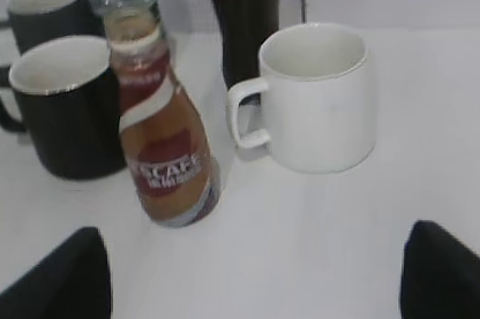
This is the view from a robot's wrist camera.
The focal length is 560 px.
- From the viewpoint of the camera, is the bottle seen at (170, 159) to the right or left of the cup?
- left
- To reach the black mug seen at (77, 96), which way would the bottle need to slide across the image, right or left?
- left
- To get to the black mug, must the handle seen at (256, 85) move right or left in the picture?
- left
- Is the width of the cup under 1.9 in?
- no
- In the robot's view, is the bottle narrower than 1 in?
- no
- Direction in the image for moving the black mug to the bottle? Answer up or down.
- down
